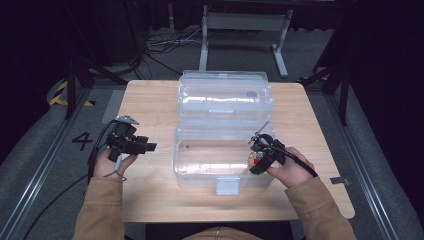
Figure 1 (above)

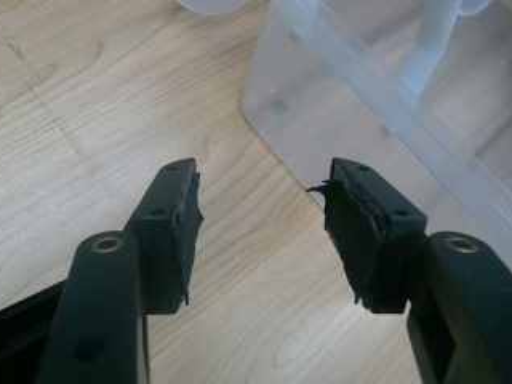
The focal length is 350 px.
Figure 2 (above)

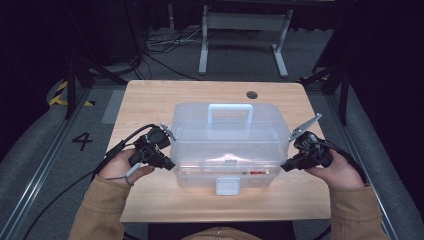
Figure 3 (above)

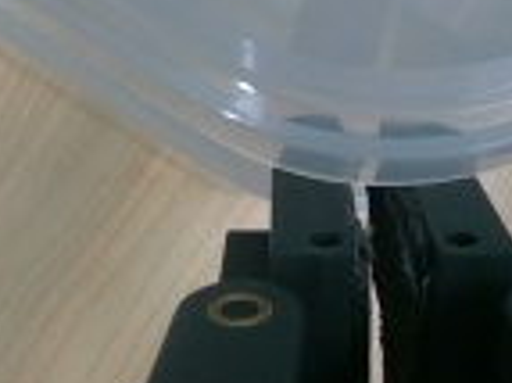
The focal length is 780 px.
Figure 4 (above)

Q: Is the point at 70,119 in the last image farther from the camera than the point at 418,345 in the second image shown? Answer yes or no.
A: yes
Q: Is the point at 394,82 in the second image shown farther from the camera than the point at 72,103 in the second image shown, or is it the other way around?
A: the point at 72,103 in the second image shown
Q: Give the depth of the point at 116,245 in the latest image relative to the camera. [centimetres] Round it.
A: 22 cm
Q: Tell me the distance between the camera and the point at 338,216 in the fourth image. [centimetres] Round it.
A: 9 cm
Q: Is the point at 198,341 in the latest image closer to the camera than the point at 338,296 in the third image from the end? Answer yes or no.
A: yes
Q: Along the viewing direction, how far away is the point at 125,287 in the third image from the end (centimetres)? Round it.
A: 6 cm
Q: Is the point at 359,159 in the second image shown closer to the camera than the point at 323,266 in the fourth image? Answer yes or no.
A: no
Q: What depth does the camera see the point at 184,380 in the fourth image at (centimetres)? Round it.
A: 7 cm
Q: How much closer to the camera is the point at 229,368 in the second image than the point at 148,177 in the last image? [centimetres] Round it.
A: 4 cm
